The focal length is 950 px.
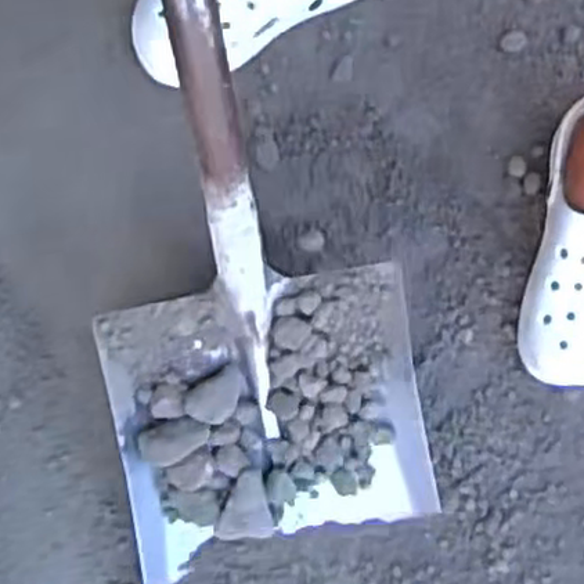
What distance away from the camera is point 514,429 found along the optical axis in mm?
783

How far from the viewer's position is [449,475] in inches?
30.27

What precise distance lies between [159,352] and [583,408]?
14.03 inches

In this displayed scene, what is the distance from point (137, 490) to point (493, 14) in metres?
0.531

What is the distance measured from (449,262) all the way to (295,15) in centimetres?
25.2

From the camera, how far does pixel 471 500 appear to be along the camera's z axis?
76.9cm

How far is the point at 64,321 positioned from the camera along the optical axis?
79.3cm

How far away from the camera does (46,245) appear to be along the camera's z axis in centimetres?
80.5

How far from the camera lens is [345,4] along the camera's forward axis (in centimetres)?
86.6

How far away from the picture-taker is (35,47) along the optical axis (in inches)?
33.28

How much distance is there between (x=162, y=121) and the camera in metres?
0.833

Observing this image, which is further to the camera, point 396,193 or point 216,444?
point 396,193

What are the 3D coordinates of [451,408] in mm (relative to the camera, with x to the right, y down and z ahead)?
(133, 97, 783)

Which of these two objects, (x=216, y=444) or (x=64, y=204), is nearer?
(x=216, y=444)

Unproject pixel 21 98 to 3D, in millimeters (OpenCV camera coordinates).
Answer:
(-237, -169, 835)

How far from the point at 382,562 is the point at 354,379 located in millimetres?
151

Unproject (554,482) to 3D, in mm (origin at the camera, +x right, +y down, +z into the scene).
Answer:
(217, 157, 778)

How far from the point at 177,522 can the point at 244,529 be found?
0.052m

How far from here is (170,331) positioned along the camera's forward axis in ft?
2.334

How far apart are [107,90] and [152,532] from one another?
0.380 meters
